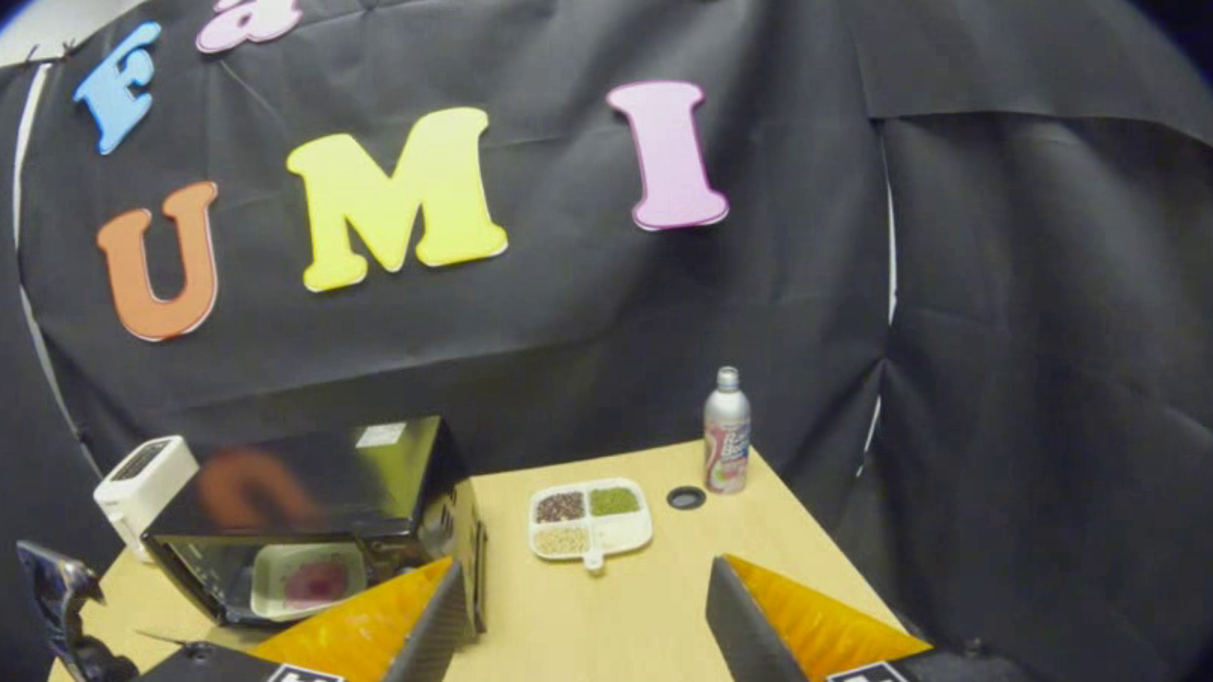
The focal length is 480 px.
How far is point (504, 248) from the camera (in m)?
0.704
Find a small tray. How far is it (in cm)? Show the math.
Pixel: (569, 534)
Edges: (528, 535), (651, 518)
Size in the image = sqrt((651 - 528)^2 + (535 - 518)^2) = 124 px
True size: about 15.7 cm
Distance = focal length * true size / size in the image = 480 * 15.7 / 124 = 60.8 cm
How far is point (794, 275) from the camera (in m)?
0.738
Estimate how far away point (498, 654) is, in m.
0.413
